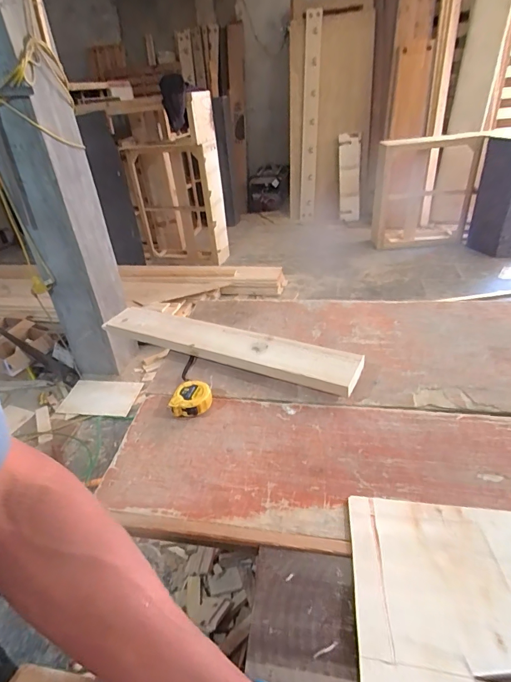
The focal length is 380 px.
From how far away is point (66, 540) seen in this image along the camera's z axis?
26.3 cm

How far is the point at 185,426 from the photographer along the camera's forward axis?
0.636 m

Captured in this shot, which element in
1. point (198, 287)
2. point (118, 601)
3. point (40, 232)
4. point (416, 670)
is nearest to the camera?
point (118, 601)

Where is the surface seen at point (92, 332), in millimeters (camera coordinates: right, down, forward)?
(-844, -42, 1930)

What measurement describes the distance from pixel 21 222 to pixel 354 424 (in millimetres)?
1689

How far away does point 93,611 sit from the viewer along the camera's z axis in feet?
0.838

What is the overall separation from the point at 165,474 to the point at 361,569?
0.286m

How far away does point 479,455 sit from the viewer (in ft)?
1.849

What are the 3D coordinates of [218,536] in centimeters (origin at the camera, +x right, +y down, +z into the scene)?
(-4.7, 24.7, 47.5)

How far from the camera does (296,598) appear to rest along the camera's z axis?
423 millimetres

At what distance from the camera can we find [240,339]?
78.3 centimetres

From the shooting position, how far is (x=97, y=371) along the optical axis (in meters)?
2.023

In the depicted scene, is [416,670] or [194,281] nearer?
[416,670]

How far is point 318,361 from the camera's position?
0.704m

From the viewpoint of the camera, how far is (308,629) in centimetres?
39.4

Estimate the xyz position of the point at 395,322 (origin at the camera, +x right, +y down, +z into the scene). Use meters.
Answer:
(0.308, -0.039, 0.869)

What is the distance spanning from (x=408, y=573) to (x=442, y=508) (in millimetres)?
101

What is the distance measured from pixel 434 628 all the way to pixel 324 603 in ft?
0.352

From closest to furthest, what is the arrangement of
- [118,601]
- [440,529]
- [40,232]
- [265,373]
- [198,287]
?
[118,601] → [440,529] → [265,373] → [40,232] → [198,287]

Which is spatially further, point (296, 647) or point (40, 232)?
point (40, 232)

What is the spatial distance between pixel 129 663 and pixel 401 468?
41.7 cm

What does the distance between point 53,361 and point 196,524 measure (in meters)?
1.969
